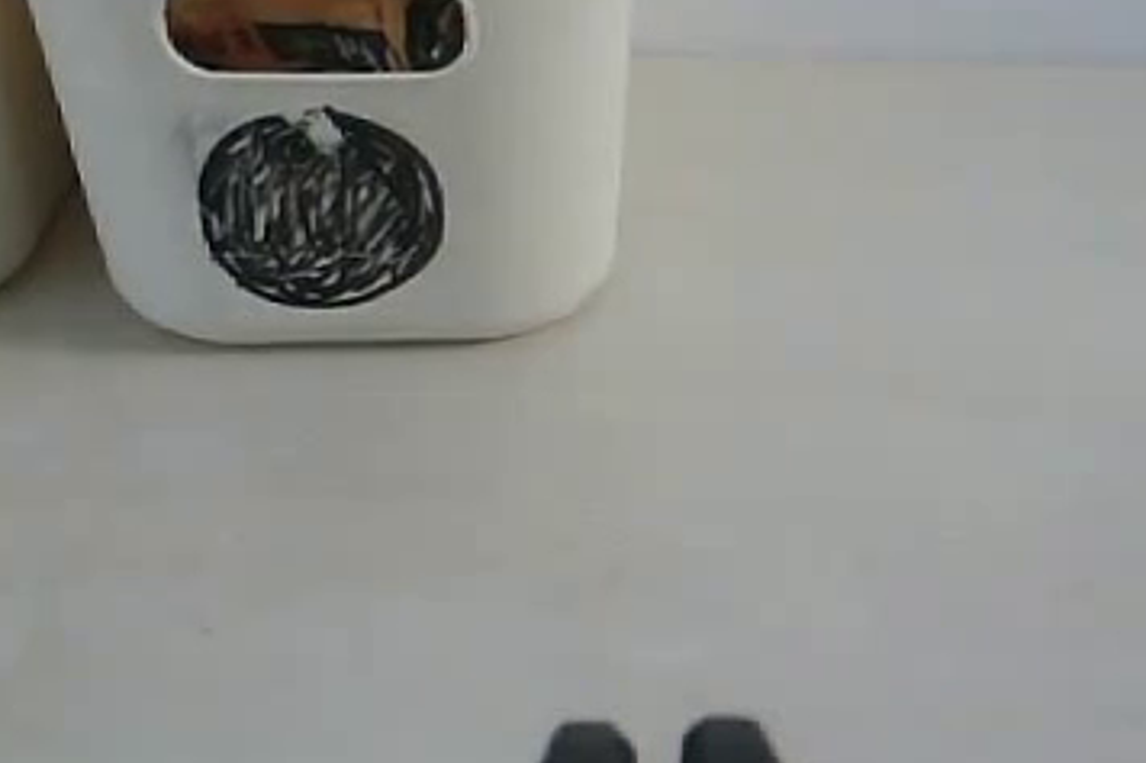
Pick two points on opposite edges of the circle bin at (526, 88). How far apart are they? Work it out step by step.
Physical size ~ 15.6 cm
Edges: (40, 22), (629, 22)
Size in pixels = 629 - 40 = 589 px
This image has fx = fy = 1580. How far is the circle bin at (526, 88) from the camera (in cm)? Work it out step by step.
Depth = focal length * physical size / size in pixels = 1580 * 15.6 / 589 = 41.8 cm
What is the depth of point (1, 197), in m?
0.491
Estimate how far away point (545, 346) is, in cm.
49.1
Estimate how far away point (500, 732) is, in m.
0.359
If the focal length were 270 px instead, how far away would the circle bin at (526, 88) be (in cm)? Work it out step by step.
Depth = focal length * physical size / size in pixels = 270 * 15.6 / 589 = 7.2 cm
